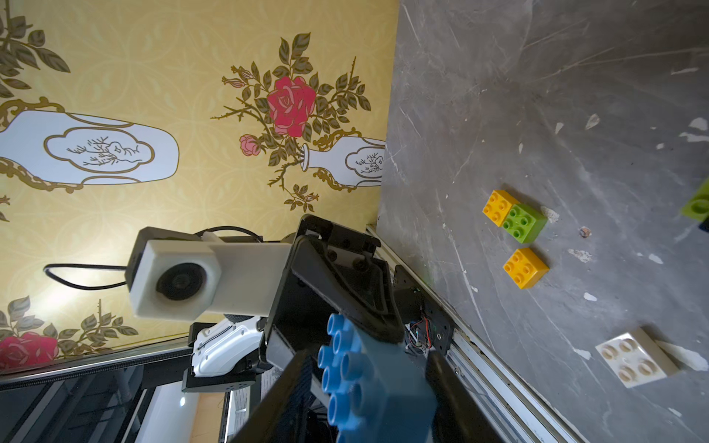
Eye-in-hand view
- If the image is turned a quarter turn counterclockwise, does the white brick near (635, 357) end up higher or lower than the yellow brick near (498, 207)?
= higher
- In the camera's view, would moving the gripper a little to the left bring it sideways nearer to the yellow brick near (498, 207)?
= no
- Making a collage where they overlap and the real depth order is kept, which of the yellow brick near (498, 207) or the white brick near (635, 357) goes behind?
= the yellow brick
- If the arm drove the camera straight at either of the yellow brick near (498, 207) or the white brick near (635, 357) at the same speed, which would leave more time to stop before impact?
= the yellow brick
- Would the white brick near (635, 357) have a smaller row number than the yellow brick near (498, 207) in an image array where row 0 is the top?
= no
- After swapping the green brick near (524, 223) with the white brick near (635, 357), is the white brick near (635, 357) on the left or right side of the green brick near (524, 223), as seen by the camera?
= left
